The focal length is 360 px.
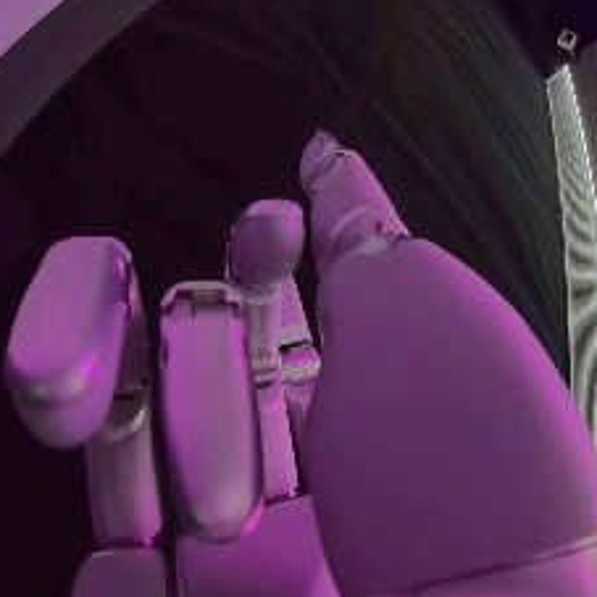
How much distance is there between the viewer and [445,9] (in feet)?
4.78

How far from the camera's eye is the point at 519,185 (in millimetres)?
1378

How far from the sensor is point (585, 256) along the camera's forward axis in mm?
1405

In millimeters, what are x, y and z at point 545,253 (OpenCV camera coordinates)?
(1135, -162, 1375)

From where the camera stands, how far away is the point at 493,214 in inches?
45.81

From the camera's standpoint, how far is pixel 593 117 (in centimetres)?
171.4

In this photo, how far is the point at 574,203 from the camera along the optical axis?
1.59 metres

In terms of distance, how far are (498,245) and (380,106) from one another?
0.59 meters

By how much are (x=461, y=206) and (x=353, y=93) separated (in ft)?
1.52

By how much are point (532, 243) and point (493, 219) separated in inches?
13.58

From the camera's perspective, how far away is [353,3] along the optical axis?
103.1cm

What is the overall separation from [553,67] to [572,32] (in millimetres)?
289

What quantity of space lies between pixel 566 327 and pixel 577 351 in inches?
4.92

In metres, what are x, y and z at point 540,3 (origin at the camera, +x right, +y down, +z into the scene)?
(1.840, -1.885, 1.982)

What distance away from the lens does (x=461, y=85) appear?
4.268 ft

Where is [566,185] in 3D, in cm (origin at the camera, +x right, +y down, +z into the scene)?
(159.3, -54.6, 168.8)

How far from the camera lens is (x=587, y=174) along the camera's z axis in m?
1.60
